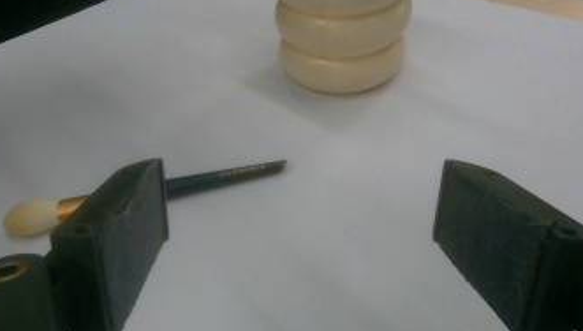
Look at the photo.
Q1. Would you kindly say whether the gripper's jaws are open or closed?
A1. Open

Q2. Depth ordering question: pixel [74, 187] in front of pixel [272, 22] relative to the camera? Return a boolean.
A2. True

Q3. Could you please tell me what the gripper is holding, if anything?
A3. The gripper isn't holding anything between its jaws.

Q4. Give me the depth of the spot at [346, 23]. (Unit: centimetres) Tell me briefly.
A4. Maybe 25.9 cm.

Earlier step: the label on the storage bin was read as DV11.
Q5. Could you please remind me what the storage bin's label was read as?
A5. DV11

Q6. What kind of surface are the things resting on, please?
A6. A plain white surface

